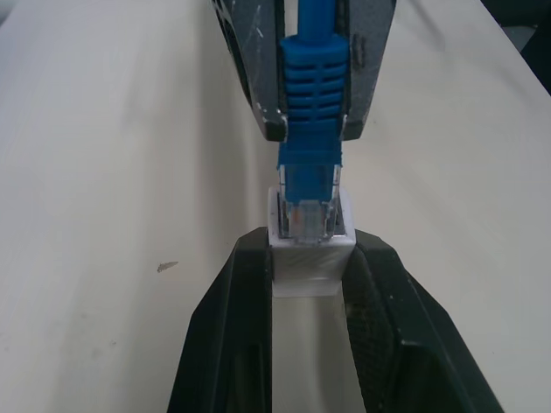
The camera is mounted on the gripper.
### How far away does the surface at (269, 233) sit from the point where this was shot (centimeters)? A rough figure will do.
Approximately 8cm.

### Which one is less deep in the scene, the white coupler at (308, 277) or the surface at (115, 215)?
The white coupler at (308, 277) sits closer.

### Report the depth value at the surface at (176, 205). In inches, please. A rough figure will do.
The depth is 5in.

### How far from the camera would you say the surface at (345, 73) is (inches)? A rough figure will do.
I'd say 2in.

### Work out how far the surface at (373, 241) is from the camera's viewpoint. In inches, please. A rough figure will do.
Roughly 3in from the viewpoint.

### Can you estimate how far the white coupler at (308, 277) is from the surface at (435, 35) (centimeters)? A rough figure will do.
~17cm

